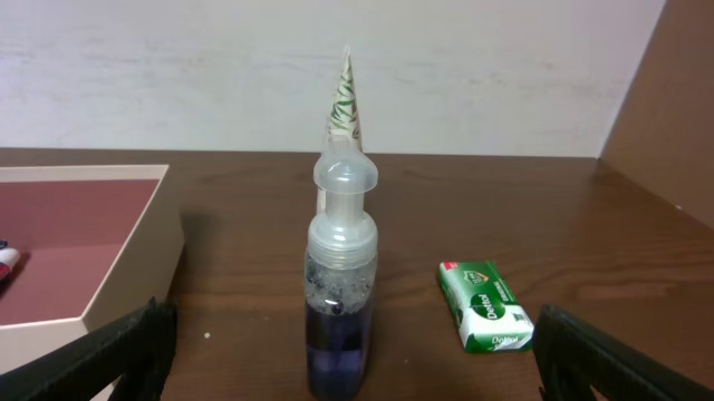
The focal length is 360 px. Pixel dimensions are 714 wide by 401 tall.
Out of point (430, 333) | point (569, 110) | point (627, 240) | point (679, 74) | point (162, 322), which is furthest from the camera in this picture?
point (569, 110)

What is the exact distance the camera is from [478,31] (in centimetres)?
54.0

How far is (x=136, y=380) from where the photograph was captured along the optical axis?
0.269ft

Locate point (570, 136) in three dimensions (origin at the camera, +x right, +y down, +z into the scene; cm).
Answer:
(39.3, -11.3, 65.2)

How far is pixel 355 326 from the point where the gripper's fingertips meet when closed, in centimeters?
12.6

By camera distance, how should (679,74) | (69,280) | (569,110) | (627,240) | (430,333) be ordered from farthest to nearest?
(569,110)
(679,74)
(627,240)
(69,280)
(430,333)

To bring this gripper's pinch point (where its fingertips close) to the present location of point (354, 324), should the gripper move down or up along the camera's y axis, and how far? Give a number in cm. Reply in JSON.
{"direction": "down", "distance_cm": 3.9}

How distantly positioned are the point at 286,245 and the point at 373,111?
294 millimetres

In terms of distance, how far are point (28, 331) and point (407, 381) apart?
229 mm

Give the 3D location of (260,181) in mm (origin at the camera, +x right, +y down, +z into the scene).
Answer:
(-133, -26, 516)

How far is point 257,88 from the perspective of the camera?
55.0 centimetres

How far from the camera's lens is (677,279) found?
0.386 meters

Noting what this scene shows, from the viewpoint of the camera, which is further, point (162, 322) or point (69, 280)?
point (69, 280)

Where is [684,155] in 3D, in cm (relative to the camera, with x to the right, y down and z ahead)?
(48.5, -6.4, 52.5)

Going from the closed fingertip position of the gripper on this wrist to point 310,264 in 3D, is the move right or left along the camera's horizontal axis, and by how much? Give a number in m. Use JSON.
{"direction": "left", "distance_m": 0.023}

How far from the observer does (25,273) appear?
0.330 metres

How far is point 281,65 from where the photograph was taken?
0.536m

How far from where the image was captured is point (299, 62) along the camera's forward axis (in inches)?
21.13

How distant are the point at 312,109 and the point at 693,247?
54.0 centimetres

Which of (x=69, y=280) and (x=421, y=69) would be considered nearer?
(x=69, y=280)

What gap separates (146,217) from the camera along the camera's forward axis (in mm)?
270

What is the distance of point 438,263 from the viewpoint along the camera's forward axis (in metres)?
0.385

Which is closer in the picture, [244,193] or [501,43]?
[244,193]

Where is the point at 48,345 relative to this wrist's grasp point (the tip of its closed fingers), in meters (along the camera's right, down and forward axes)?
(-0.156, 0.041, 0.089)

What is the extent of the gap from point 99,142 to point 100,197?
302 mm

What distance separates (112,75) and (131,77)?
25 millimetres
